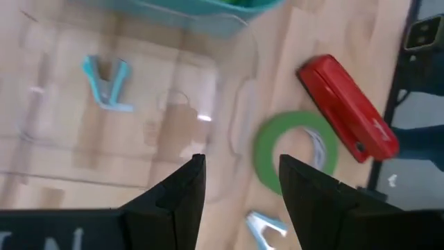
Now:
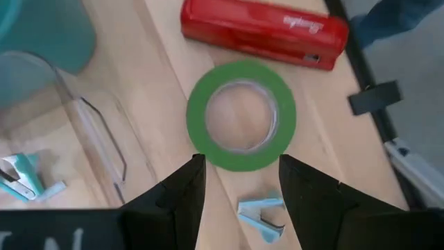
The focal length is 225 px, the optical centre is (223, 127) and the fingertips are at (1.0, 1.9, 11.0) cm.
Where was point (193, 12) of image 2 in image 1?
[323, 69]
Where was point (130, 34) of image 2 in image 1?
[264, 41]
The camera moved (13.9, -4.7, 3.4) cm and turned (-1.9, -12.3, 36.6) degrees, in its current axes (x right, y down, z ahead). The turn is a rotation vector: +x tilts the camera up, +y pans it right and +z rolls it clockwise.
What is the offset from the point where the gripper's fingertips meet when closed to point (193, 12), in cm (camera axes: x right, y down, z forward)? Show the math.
In image 1: (323, 69)
Lens distortion: small
Corrected for the turn = (323, 69) rotated by (1.9, 12.3, -36.6) degrees = (319, -15)
Parallax in x = 319 - 193 = 126 px
Pixels from centre = 319 - 223 = 96 px
Depth = (focal length * move right - pixels from centre * move ahead) / parallax = (225 * 13.9 - 96 * 3.4) / 126 = (3127.5 - 326.4) / 126 = 2801.1 / 126 = 22.2 cm
Right of the camera = (x - centre x) * depth / focal length = (193 - 223) * 22.2 / 225 = -3.0 cm
Down from the camera = (y - centre y) * depth / focal length = (12 - 127) * 22.2 / 225 = -11.3 cm
Offset = (right, down, depth) - fingertips = (-3.0, -11.3, 22.2) - (1.0, 1.9, 11.0) = (-4.0, -13.2, 11.2) cm
Between the fingers? no
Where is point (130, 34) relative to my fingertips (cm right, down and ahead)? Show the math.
In image 1: (264, 41)
Lens distortion: small
Corrected for the turn = (264, 41) rotated by (1.9, 12.3, -36.6) degrees = (247, 6)
Parallax in x = 247 - 130 = 117 px
Pixels from centre = 247 - 223 = 24 px
Depth = (focal length * move right - pixels from centre * move ahead) / parallax = (225 * 13.9 - 24 * 3.4) / 117 = (3127.5 - 81.6) / 117 = 3045.9 / 117 = 26.0 cm
Right of the camera = (x - centre x) * depth / focal length = (130 - 223) * 26.0 / 225 = -10.7 cm
Down from the camera = (y - centre y) * depth / focal length = (34 - 127) * 26.0 / 225 = -10.7 cm
Offset = (right, down, depth) - fingertips = (-10.7, -10.7, 26.0) - (1.0, 1.9, 11.0) = (-11.7, -12.6, 15.0) cm
Between the fingers? no
